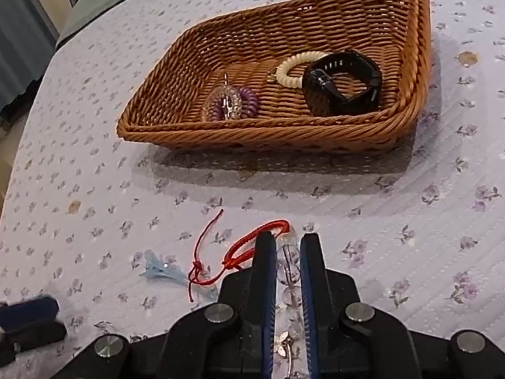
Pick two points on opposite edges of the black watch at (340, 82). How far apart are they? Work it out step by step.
Real size ~ 6.2 cm
Edges: (301, 84), (381, 81)
Size in the image = sqrt((381 - 301)**2 + (84 - 81)**2) = 80 px
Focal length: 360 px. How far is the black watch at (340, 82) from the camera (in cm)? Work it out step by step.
Depth = focal length * real size / size in the image = 360 * 6.2 / 80 = 27.9 cm
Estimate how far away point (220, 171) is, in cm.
31.8
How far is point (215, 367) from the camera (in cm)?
6.5
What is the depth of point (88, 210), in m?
0.34
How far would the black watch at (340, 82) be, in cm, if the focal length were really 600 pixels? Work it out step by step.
Depth = focal length * real size / size in the image = 600 * 6.2 / 80 = 46.5 cm
